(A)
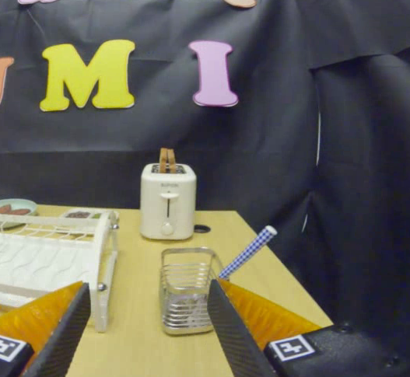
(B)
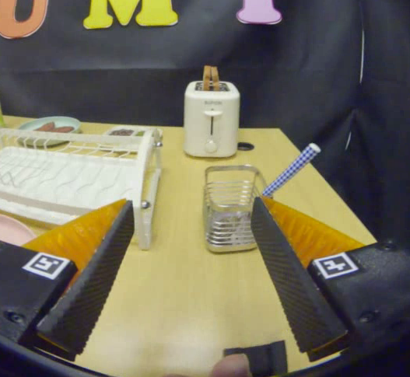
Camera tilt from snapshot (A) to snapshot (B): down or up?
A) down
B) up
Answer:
A
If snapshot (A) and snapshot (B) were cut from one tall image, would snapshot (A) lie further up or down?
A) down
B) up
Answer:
B
